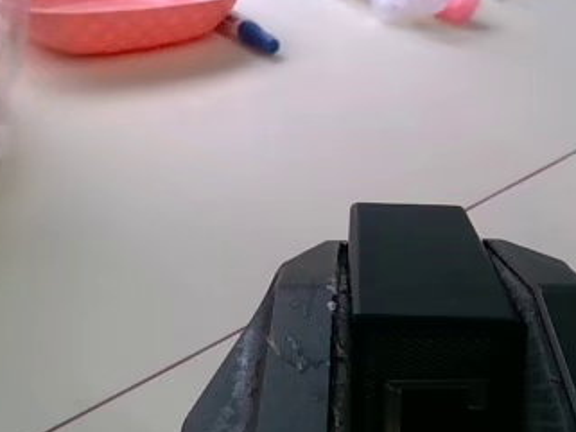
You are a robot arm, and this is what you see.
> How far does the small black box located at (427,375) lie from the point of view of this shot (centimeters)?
The range from the camera to the small black box located at (427,375) is 6.8 cm.
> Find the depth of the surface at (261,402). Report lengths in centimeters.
The camera is separated from the surface at (261,402) by 6.2 cm.
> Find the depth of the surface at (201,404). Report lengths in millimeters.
The surface at (201,404) is at a depth of 68 mm.
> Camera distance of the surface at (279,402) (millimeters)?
From where the picture was taken, the surface at (279,402) is about 62 mm away.
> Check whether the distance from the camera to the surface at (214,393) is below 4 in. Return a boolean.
true
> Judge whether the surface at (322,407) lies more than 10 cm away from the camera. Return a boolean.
false
